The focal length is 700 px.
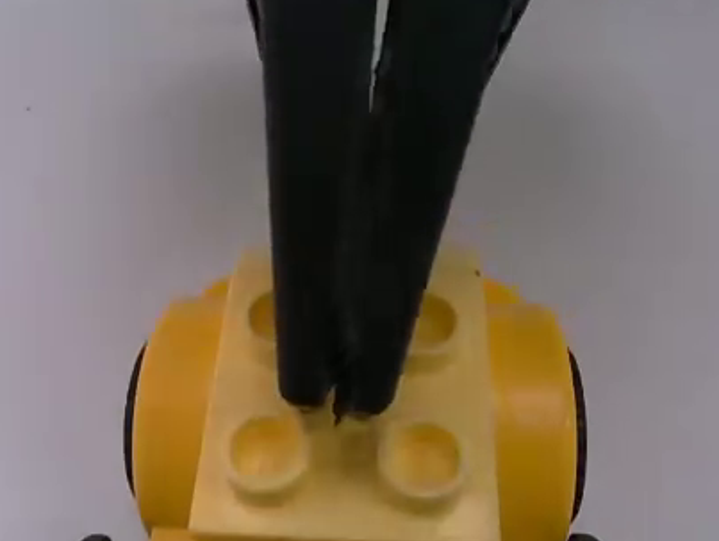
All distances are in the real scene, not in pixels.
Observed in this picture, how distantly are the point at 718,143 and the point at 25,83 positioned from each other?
0.164m

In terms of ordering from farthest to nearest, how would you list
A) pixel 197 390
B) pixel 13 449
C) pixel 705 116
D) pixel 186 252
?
pixel 705 116 → pixel 186 252 → pixel 13 449 → pixel 197 390

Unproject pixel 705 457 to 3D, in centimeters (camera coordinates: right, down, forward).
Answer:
(5.7, 3.1, 11.4)

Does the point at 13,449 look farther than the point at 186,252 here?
No

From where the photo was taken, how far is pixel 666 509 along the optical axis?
10.9cm

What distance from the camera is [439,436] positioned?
7.2cm

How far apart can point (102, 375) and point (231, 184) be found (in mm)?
51

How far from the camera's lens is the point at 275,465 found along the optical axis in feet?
0.237

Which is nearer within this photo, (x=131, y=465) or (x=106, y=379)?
(x=131, y=465)

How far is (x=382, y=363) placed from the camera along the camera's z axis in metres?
0.063

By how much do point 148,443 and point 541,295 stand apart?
0.263ft

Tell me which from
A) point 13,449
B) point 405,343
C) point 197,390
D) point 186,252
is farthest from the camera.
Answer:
point 186,252

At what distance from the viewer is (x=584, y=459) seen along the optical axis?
94 mm

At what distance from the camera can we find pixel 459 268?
8.5 centimetres

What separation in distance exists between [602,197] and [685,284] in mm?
25

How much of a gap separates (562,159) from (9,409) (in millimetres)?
122

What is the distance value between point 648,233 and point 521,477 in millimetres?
77

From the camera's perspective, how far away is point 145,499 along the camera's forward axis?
8.4cm

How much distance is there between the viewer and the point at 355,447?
7.2 cm

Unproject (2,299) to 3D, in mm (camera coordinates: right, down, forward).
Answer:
(-70, 6, 134)

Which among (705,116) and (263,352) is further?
(705,116)

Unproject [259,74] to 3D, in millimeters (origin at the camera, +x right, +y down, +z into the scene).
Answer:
(-25, -48, 174)

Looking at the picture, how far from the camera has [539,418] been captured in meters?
0.084
